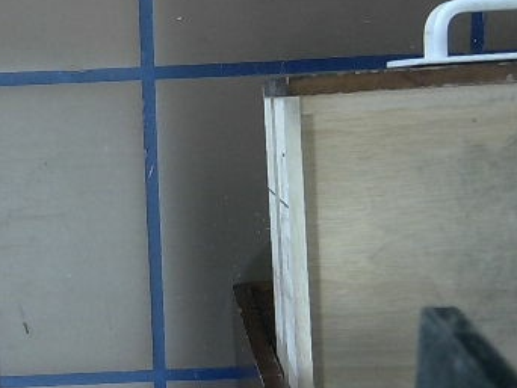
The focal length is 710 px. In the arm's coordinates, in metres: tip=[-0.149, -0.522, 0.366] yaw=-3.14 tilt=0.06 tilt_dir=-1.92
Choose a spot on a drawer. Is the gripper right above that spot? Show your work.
Drawer: at (446, 236)
Going straight down, the gripper lands at: (173, 122)
Offset right in the image ≈ 0.155 m
Offset up in the image ≈ -0.052 m
Image right, in the arm's axes = (cos(yaw), sin(yaw)) = (cos(-3.14), sin(-3.14)) = (-1.000, -0.002)
Image up, in the arm's axes = (-sin(yaw), cos(yaw)) = (0.002, -1.000)
Move = offset right × image right + offset up × image up = 0.155 × (-1.000, -0.002) + (-0.052) × (0.002, -1.000) = (-0.155, 0.052) m
Target = tip + move = (-0.149, -0.522) + (-0.155, 0.052) = (-0.304, -0.470) m
Distance to move = √((-0.155)² + 0.052²) = 0.163 m
Lined up (within 0.02 m)? 0.163 ≥ 0.02, so no
